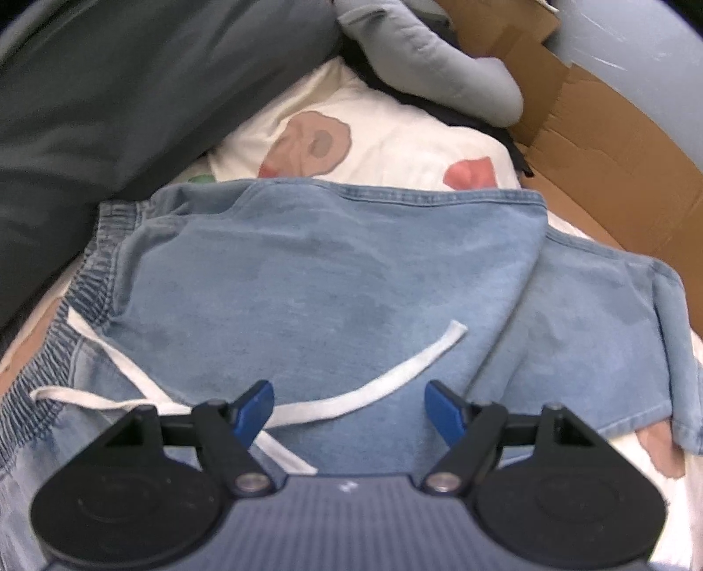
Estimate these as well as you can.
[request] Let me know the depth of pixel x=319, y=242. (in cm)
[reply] About 23.4cm
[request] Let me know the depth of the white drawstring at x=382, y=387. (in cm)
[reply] About 19.6cm
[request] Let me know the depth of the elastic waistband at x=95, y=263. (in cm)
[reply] About 20.0cm
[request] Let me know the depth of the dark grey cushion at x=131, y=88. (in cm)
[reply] About 17.9cm
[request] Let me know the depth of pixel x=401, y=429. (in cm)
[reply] About 18.6cm
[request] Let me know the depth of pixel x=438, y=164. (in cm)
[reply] About 27.9cm
